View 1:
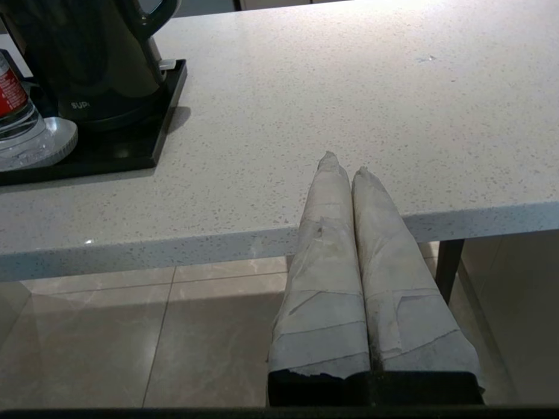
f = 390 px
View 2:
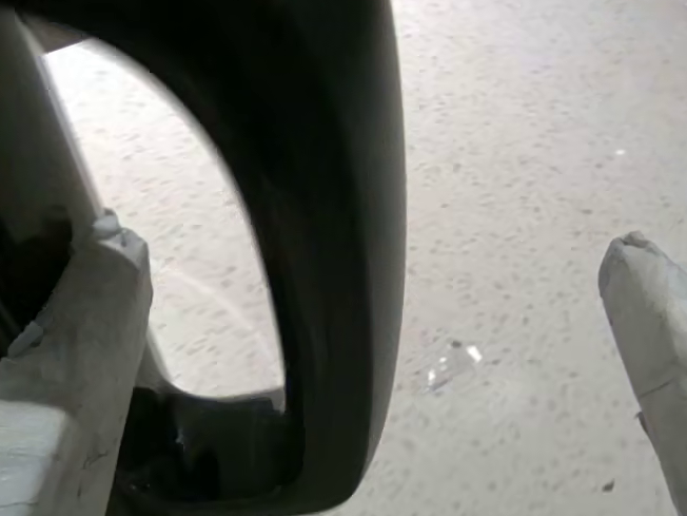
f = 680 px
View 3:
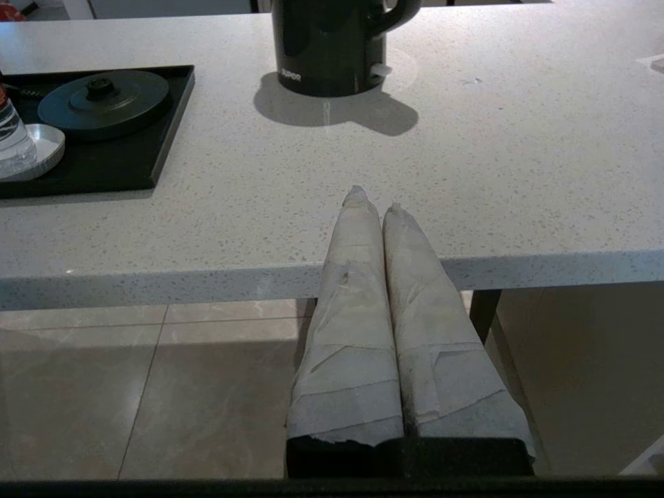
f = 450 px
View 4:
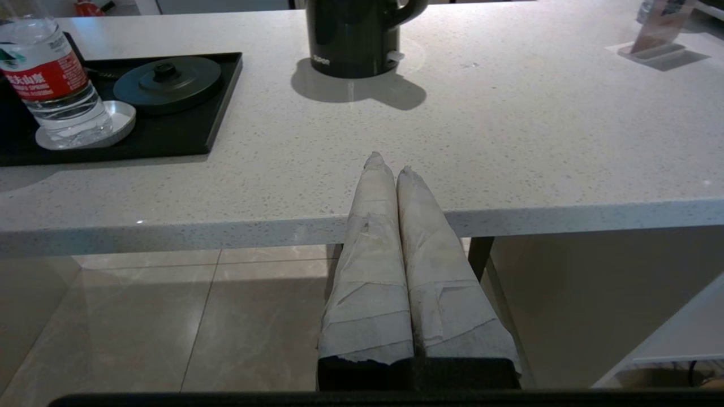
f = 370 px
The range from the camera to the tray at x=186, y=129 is 0.420 m.
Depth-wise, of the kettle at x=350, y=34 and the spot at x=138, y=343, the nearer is the kettle at x=350, y=34.
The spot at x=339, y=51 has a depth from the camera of 0.490 m.
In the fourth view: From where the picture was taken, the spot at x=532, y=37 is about 0.603 m away.
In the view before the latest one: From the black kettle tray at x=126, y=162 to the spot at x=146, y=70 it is 0.200 m.
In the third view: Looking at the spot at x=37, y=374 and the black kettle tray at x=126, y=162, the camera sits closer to the black kettle tray at x=126, y=162.
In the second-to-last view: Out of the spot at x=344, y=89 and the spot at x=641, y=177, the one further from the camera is the spot at x=344, y=89.
